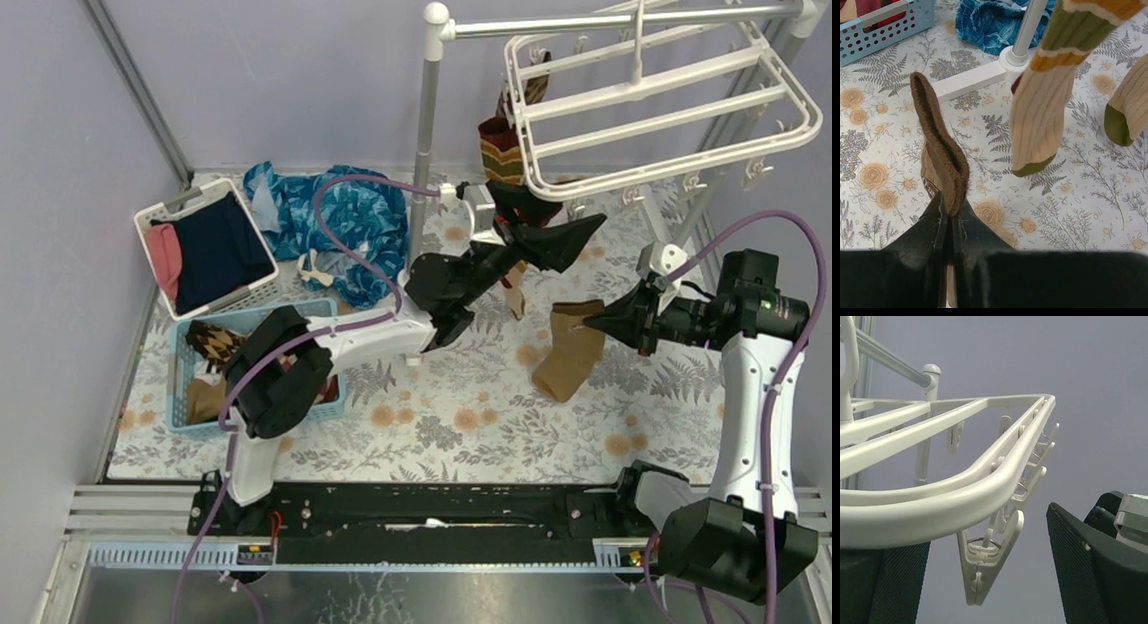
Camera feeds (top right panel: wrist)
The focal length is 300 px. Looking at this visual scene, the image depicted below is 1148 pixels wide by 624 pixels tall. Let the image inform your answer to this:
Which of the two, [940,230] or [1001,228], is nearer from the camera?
[940,230]

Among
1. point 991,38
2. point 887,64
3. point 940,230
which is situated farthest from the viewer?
point 991,38

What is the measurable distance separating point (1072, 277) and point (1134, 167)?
1.616 ft

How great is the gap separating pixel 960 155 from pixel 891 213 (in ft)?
1.072

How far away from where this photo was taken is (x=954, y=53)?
0.540 m

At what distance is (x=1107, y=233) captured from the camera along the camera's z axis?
0.430 metres

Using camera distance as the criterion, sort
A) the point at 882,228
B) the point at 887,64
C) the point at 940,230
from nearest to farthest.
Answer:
1. the point at 940,230
2. the point at 882,228
3. the point at 887,64

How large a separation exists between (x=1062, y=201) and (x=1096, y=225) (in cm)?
5.5

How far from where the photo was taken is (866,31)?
46.9cm

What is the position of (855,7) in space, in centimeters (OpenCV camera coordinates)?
(-22.6, -23.8, 46.8)

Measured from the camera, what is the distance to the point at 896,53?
20.58 inches

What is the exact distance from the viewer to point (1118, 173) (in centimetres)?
47.5

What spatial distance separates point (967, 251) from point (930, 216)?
35 millimetres

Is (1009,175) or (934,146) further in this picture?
(1009,175)

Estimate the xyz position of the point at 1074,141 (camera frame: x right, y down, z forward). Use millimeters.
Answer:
(122, -19, 490)

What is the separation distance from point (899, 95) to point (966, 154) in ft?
0.504

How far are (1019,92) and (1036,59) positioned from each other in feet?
0.133

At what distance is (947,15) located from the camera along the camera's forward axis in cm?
58.2

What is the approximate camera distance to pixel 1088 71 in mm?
560

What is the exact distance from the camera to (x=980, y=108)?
19.44 inches

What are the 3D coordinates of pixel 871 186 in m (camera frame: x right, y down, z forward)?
(-0.174, 0.047, 0.409)

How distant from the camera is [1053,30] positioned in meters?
0.202

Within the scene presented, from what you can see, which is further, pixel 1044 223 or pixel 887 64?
pixel 887 64
